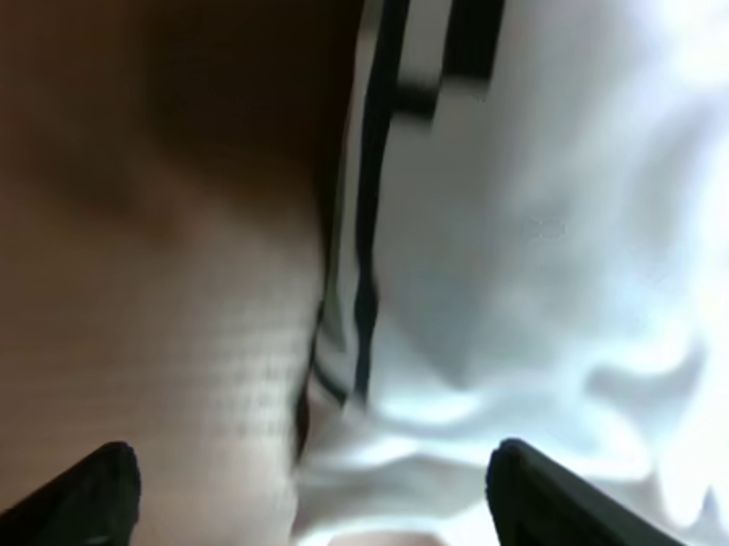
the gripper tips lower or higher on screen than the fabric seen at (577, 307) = lower
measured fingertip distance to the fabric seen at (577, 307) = 9.7 centimetres
